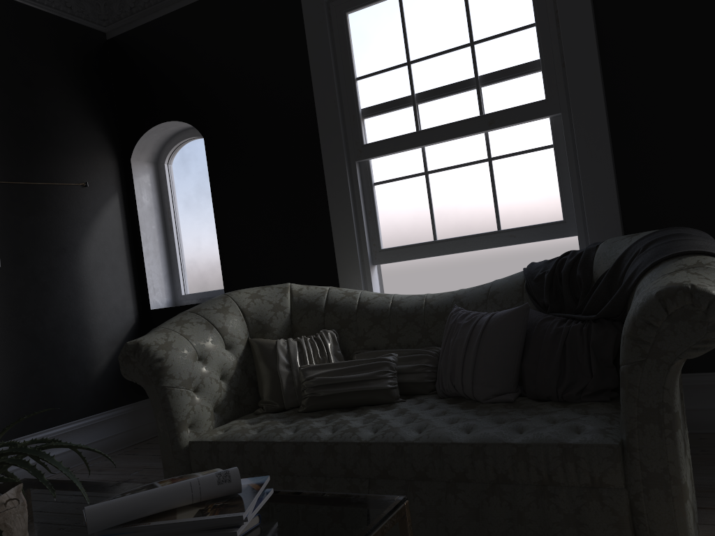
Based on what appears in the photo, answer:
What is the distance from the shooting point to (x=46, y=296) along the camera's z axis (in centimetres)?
459

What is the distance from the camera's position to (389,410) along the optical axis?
305 cm

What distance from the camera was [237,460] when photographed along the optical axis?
2886mm

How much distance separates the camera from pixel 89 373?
4.84 meters

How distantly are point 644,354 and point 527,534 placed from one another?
0.77m

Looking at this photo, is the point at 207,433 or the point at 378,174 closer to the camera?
the point at 207,433

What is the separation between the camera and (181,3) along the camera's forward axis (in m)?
4.99

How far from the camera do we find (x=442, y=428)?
2511mm

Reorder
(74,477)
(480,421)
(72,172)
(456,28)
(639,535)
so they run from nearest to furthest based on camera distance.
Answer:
1. (74,477)
2. (639,535)
3. (480,421)
4. (456,28)
5. (72,172)

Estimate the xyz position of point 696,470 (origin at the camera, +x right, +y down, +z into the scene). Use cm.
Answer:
(158, 89, 289)

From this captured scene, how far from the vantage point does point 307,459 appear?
270 centimetres

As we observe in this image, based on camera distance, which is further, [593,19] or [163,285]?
[163,285]

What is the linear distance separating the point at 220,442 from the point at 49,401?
2230 mm

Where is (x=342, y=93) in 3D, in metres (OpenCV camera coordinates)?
(-0.10, -1.28, 4.24)

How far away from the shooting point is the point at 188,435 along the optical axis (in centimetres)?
310

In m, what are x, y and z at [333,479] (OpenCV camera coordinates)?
(-0.10, 0.86, 2.66)

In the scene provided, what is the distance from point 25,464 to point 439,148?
3.33m

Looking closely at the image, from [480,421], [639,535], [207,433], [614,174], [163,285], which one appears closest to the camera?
[639,535]

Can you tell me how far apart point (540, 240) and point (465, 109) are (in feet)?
3.11

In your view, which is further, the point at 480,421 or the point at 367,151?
the point at 367,151

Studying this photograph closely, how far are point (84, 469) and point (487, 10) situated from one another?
4167 mm

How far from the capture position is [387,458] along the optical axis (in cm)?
251

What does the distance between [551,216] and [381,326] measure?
4.05 feet
